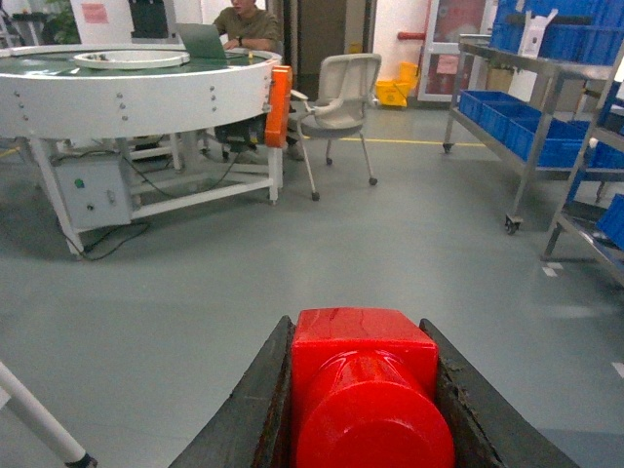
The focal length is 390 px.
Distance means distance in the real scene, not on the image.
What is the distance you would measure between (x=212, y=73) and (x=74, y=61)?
0.90 m

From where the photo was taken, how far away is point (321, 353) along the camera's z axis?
0.08 metres

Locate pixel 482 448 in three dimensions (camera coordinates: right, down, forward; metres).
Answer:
(0.027, 0.034, 0.064)

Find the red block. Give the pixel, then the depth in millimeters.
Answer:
(366, 385), 68 millimeters

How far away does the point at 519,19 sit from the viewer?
7.881 ft

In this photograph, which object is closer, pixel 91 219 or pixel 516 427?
pixel 516 427

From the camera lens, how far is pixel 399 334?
0.09m

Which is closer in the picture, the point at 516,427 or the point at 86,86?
the point at 516,427

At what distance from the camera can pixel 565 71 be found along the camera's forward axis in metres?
1.80

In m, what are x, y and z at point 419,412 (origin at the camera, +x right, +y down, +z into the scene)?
(0.017, 0.029, 0.066)

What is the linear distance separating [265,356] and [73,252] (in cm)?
219.4

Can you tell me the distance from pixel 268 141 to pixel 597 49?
5.734 ft

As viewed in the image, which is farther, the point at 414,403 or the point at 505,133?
the point at 505,133

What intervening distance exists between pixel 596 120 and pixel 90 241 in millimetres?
2500

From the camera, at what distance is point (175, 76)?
1.63m

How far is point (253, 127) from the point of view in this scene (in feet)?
6.97

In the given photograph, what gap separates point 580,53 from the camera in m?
2.11

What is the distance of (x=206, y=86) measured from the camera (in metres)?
1.73
